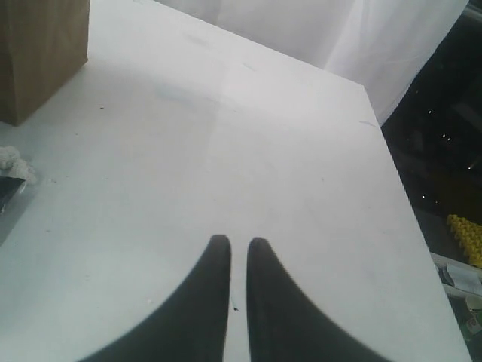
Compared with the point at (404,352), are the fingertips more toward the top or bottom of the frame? top
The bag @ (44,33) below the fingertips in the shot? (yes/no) no
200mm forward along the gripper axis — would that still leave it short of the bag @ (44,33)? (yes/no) yes
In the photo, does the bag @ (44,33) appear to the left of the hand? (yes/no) yes
